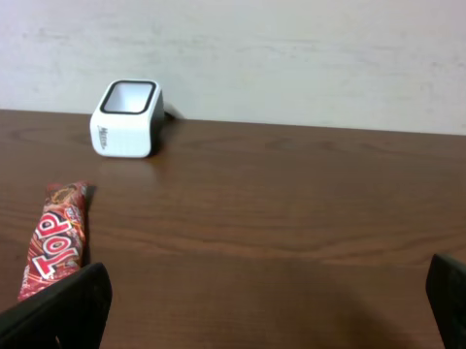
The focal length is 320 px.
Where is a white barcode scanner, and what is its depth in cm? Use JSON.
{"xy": [130, 106], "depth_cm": 47.9}
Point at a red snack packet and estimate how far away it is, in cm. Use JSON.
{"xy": [58, 238], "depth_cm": 30.3}
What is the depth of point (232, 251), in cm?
32.4
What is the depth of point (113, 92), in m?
0.493
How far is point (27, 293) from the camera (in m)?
0.258
